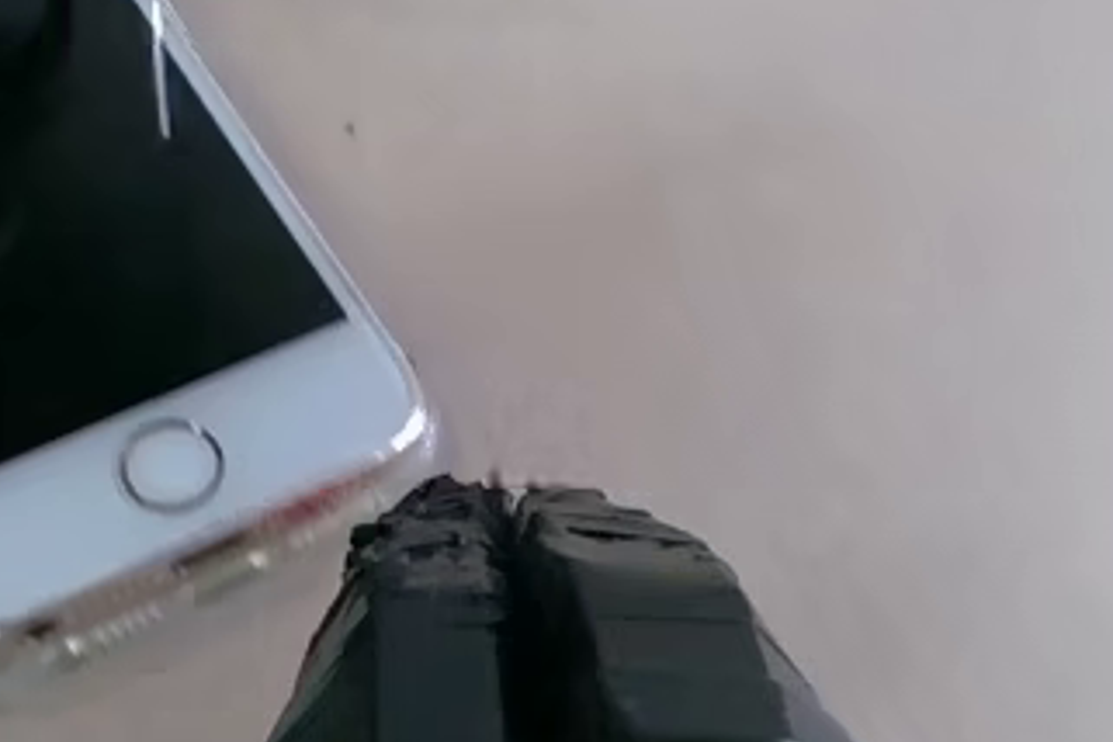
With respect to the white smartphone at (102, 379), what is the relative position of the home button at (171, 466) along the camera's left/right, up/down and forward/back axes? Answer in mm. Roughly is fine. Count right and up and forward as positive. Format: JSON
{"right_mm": 8, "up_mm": -9, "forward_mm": -3}

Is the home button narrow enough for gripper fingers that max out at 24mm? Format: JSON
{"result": true}

